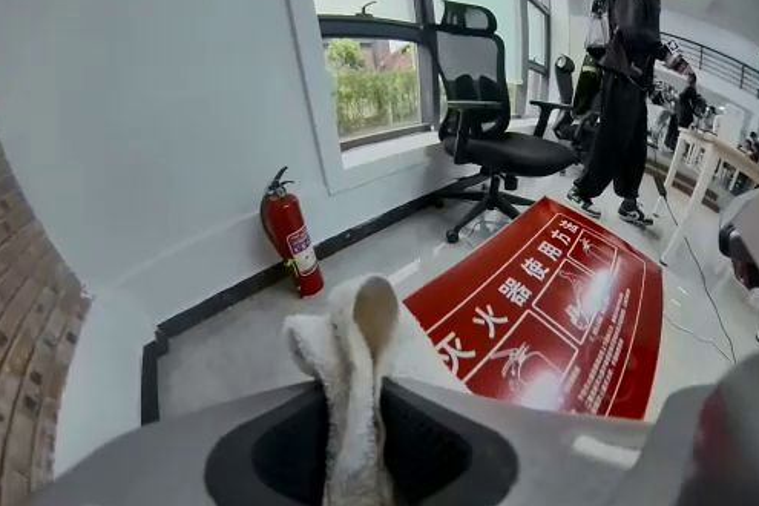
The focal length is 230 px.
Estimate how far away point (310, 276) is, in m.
0.90
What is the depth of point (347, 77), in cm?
106.7
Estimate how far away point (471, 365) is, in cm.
12.8
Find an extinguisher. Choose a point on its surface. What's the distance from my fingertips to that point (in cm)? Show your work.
Where the fingertips would meet: at (367, 371), depth ≈ 11.0 cm
Extinguisher: at (282, 223), depth ≈ 73.8 cm
Ahead = object depth - fingertip depth = 73.8 - 11.0 = 62.8 cm
Right of the fingertips ≈ -23.3 cm
Down from the fingertips ≈ -19.3 cm
Straight-line distance = √(ahead² + right² + down²) = √(62.8² + (-23.3)² + (-19.3)²) = 69.7 cm
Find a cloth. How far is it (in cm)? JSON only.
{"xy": [338, 350], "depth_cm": 9.4}
